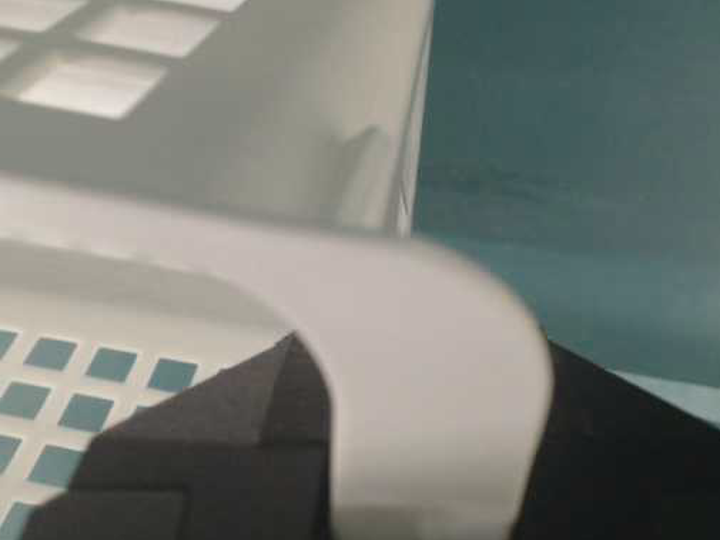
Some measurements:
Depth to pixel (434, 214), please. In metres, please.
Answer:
It's roughly 0.267 m from the lens.
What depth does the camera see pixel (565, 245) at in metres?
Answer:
The camera is 0.264 m from pixel (565, 245).
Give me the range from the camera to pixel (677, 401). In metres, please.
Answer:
Looks like 0.282 m.
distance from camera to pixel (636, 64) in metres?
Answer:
Estimated at 0.236 m.
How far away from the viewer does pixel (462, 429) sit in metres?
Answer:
The depth is 0.085 m.
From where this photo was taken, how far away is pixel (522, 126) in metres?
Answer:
Close to 0.250 m.
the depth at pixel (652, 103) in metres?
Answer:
I'd say 0.240 m.
